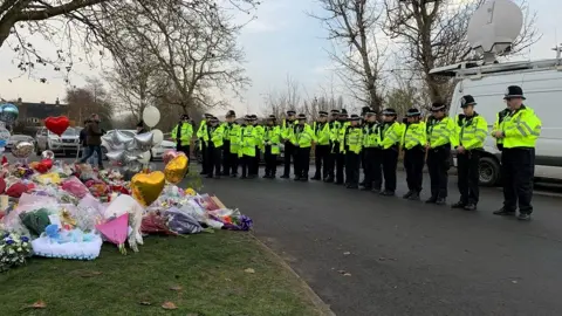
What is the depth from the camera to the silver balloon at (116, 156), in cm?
860.2
